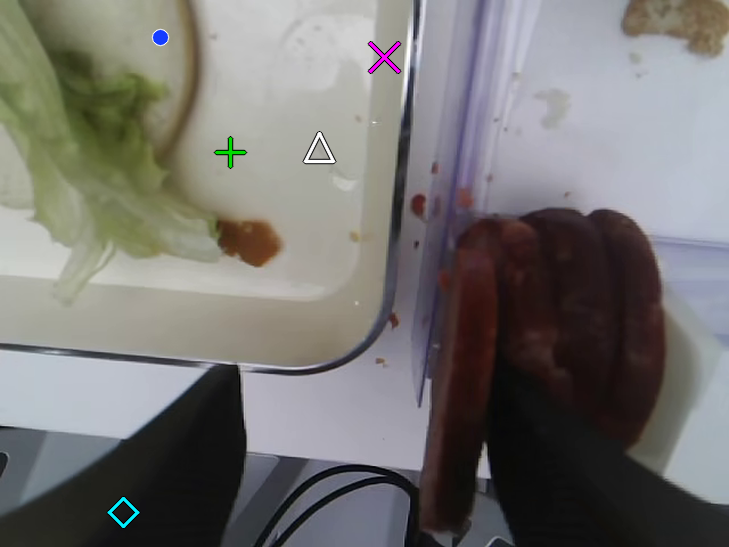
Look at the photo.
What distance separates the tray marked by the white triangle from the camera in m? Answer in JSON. {"answer_m": 0.155}
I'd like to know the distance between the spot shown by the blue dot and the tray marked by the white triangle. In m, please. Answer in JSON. {"answer_m": 0.047}
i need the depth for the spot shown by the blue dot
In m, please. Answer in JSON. {"answer_m": 0.134}
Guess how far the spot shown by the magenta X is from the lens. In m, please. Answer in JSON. {"answer_m": 0.144}
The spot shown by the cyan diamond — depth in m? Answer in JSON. {"answer_m": 0.068}
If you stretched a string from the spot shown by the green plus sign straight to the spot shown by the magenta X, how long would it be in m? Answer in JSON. {"answer_m": 0.050}
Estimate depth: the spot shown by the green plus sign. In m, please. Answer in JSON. {"answer_m": 0.157}
